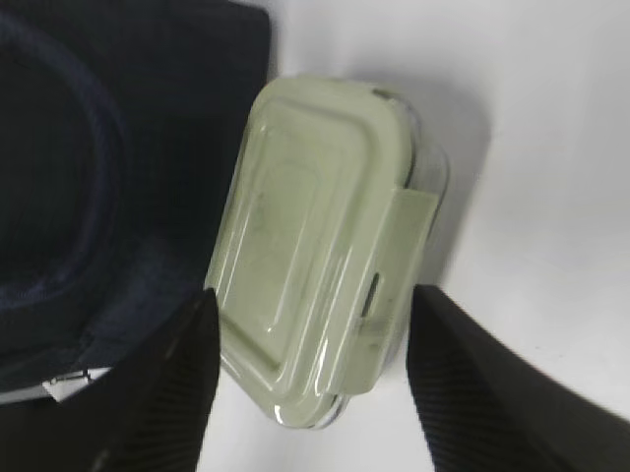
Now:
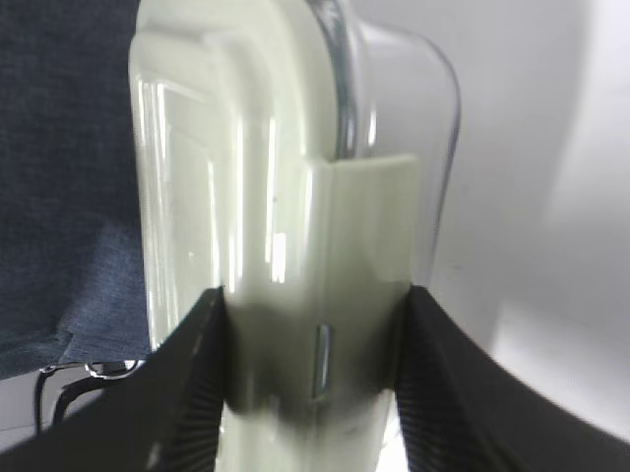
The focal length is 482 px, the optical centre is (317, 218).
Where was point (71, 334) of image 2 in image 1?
[92, 338]
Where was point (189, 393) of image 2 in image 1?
on the gripper
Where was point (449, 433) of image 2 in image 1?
on the gripper
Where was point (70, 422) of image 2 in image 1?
on the gripper
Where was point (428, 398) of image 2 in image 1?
on the gripper
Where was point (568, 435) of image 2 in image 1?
on the gripper
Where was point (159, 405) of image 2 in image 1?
on the gripper
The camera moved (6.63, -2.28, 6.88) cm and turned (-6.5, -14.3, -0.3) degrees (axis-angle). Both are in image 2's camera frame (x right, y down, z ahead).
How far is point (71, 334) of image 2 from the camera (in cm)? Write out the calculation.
Match in image 1: (92, 338)
Lens distortion: small
Corrected for the turn = (92, 338) rotated by (6.5, 14.3, 0.3) degrees = (228, 273)
Shift in x = 228 − 71 = 157 px
Pixels from centre = 228 − 317 = -89 px
Depth = (focal length × move right − pixels from centre × move ahead) / shift = (482 × 6.63 − (-89) × 6.88) / 157 = (3195.66 − (-612.32)) / 157 = 3807.98 / 157 = 24.3 cm
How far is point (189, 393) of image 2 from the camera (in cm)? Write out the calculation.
Match in image 1: it moves with the camera, so can't triangulate
Estimated depth ≈ 7.5 cm
